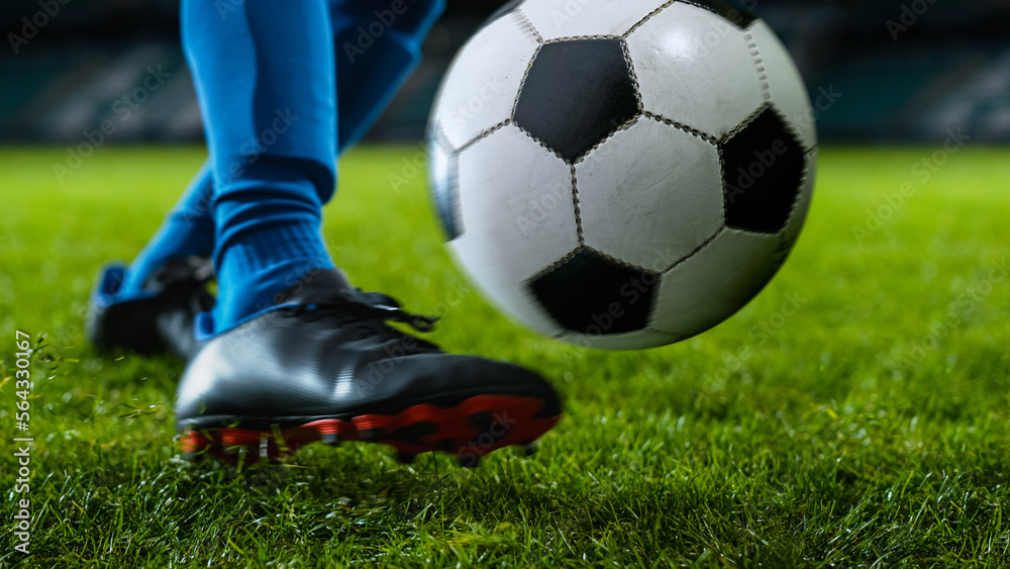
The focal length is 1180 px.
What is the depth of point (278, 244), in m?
0.770
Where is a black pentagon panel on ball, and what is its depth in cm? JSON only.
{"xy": [597, 294], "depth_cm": 74.0}
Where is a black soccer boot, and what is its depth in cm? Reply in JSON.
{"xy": [351, 385], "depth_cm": 68.5}
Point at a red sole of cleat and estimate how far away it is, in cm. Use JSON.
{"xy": [395, 432], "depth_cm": 67.4}
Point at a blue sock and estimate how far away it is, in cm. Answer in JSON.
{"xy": [177, 233], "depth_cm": 99.7}
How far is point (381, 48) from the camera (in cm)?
92.0
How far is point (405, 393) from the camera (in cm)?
66.7
